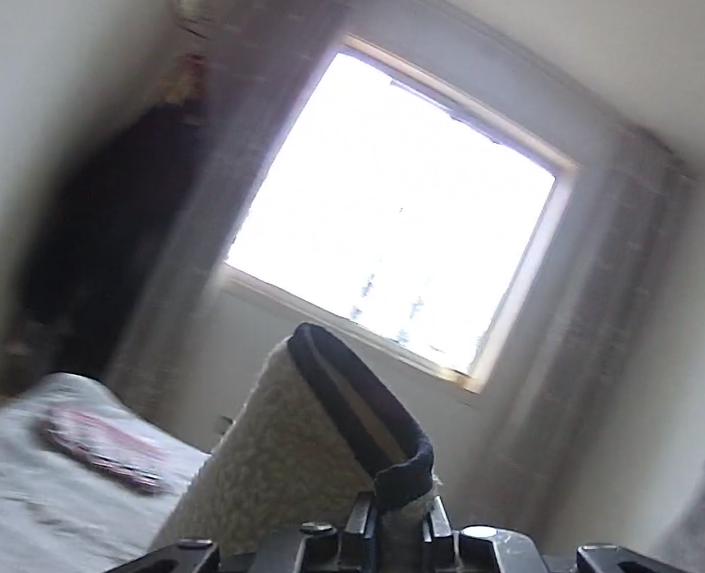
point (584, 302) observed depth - 2.49 meters
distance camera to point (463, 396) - 2.53 meters
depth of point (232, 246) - 2.28 meters
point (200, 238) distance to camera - 2.24 meters
